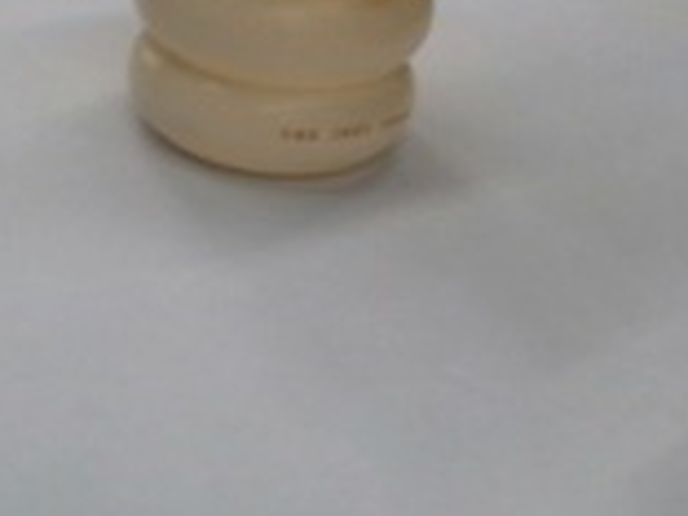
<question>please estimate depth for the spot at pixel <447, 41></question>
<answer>Approximately 0.45 meters.</answer>
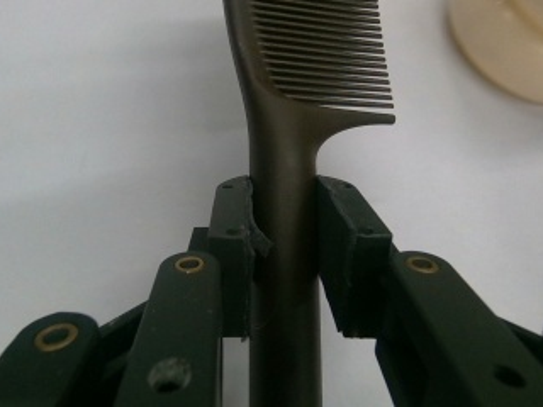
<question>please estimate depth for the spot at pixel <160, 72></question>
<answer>Approximately 0.16 meters.</answer>
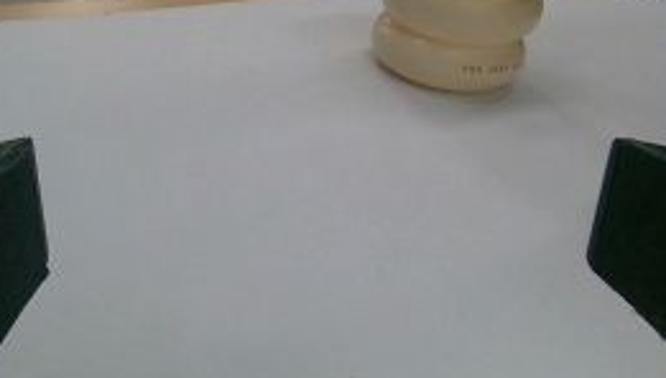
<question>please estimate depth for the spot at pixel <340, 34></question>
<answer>Approximately 0.43 meters.</answer>
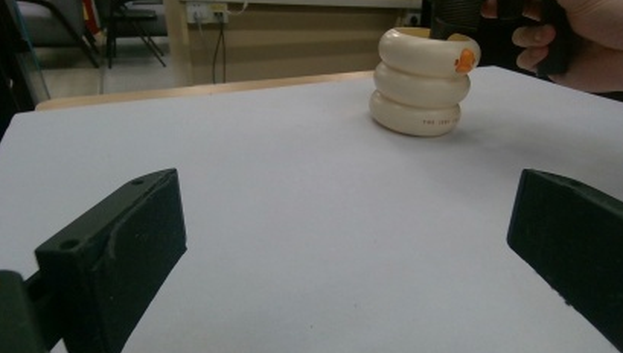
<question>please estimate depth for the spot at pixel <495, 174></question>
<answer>Approximately 0.30 meters.</answer>
